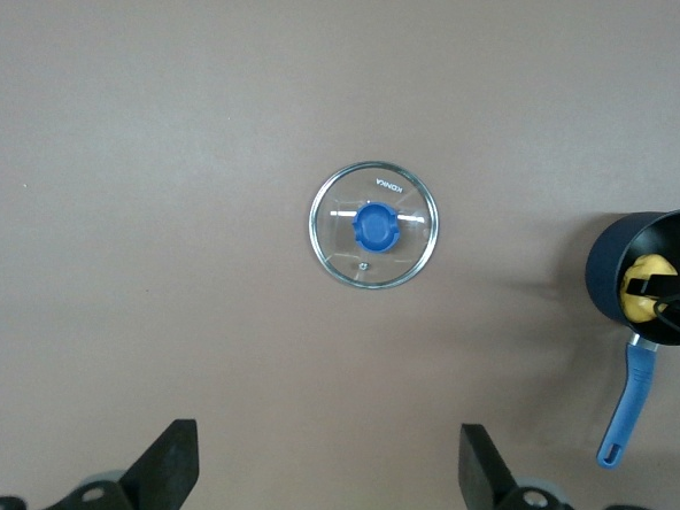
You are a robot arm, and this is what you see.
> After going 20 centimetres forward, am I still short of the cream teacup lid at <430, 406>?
no cream teacup lid in this image
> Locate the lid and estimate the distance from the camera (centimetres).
<376, 225>, 54.5 centimetres
